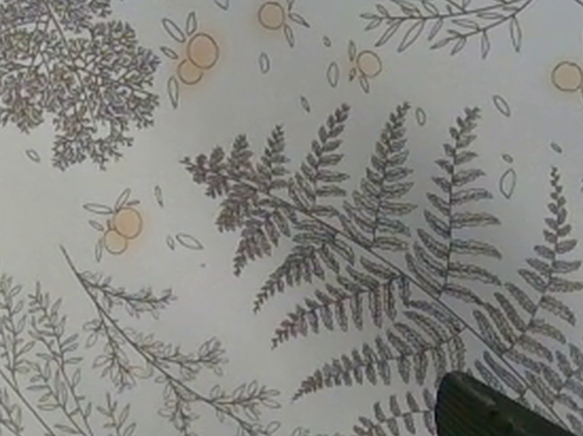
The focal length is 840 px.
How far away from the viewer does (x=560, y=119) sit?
0.247 meters

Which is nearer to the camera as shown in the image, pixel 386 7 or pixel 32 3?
pixel 386 7

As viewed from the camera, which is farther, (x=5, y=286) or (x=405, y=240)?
(x=5, y=286)

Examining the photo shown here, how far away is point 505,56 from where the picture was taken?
0.250 m

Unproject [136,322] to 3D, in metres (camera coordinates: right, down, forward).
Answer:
(-0.051, 0.035, 0.270)

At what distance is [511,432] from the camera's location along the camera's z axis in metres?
0.115

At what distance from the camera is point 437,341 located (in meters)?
0.252

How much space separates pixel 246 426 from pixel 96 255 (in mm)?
75

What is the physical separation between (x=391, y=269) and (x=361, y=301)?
1.3cm

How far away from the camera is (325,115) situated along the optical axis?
259 mm

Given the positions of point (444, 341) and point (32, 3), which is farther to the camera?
point (32, 3)

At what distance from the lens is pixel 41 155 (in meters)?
0.276

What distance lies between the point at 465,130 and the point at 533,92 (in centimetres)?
2.1

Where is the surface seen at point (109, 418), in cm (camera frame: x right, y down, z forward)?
(-6.1, 6.7, 27.1)

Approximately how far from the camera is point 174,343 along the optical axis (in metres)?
0.267

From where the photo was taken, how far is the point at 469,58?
0.826 ft

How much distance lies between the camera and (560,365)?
246mm

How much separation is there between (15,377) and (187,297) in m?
0.069

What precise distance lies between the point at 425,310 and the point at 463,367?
2.0cm

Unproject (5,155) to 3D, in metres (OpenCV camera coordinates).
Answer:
(-0.098, -0.022, 0.279)

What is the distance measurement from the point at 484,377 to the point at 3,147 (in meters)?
0.173
